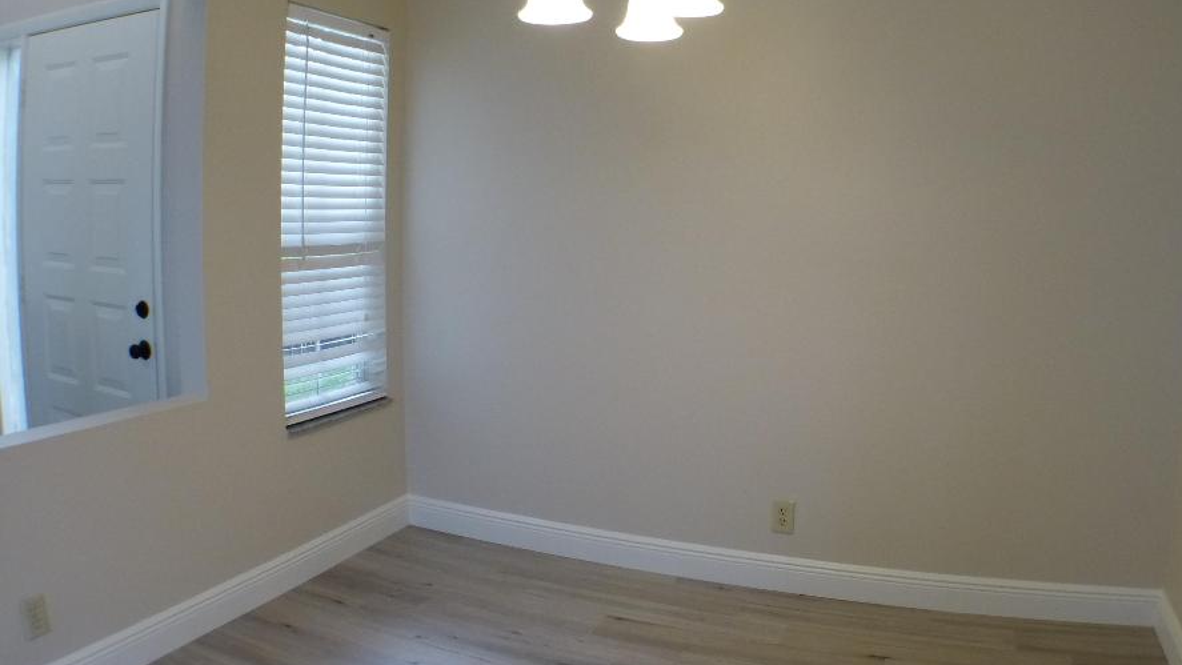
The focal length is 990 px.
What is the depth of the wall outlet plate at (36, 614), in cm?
250.0
